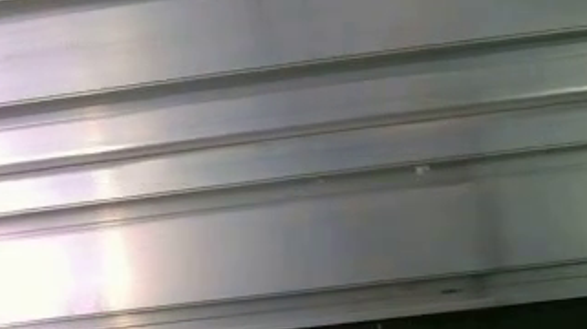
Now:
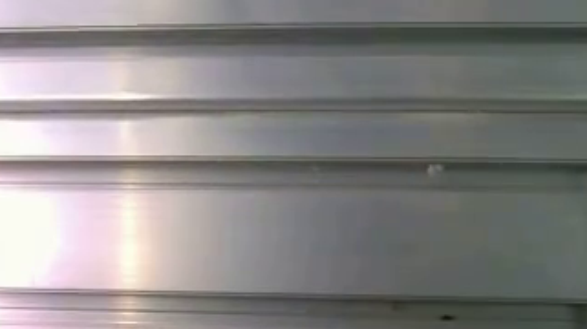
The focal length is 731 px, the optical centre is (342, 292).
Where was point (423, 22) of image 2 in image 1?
[396, 49]
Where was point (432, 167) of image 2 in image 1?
[419, 168]
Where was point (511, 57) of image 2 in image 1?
[473, 68]
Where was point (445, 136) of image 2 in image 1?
[427, 140]
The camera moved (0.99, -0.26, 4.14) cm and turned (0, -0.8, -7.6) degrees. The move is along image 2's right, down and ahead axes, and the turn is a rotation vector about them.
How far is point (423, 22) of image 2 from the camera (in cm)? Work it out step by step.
Same point in image 1: (396, 49)
Lens distortion: small
Without the rotation = (396, 49) rotated by (0, 0.8, 7.6) degrees = (438, 59)
Parallax in y = 59 - 22 = 37 px
Pixels from centre = 59 - 292 = -233 px
Depth = (focal length * move down - pixels from centre * move ahead) / parallax = (731 * (-0.26) - (-233) * 4.14) / 37 = (-190.06 - (-964.62)) / 37 = 774.56 / 37 = 20.9 cm
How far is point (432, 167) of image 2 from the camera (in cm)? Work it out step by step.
Same point in image 1: (419, 168)
Lens distortion: small
Without the rotation = (419, 168) rotated by (0, 0.8, 7.6) degrees = (445, 180)
Parallax in x = 445 - 432 = 13 px
Pixels from centre = 445 - 342 = 103 px
Depth = (focal length * move right - pixels from centre * move ahead) / parallax = (731 * 0.99 - 103 * 4.14) / 13 = (723.69 - 426.42) / 13 = 297.27 / 13 = 22.9 cm
